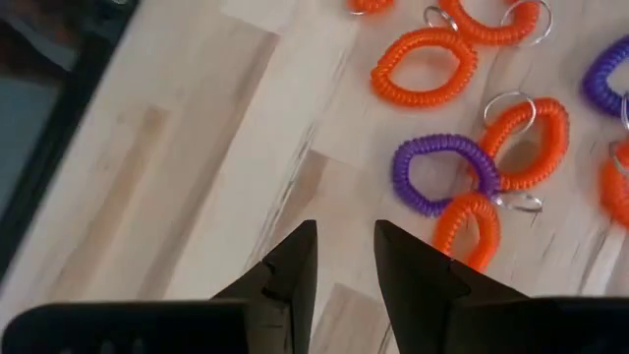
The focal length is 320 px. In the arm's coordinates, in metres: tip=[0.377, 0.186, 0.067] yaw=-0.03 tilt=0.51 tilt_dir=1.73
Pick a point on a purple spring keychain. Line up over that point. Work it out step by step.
Purple spring keychain: pixel (435, 143)
Spot straight below the gripper: (351, 227)
Offset right in the picture ≈ 0.045 m
Offset up in the picture ≈ 0.044 m
Picture right, in the arm's axes = (cos(yaw), sin(yaw)) = (cos(-0.03), sin(-0.03)) = (1.000, -0.030)
Picture up, in the arm's axes = (-sin(yaw), cos(yaw)) = (0.030, 1.000)
Move = offset right · picture right + offset up · picture up = 0.045 · (1.000, -0.030) + 0.044 · (0.030, 1.000) = (0.046, 0.043) m
Target = tip + move = (0.377, 0.186) + (0.046, 0.043) = (0.423, 0.229) m
Distance to move = √(0.046² + 0.043²) = 0.063 m
Lined up already (within 0.02 m)? 0.063 ≥ 0.02, so no
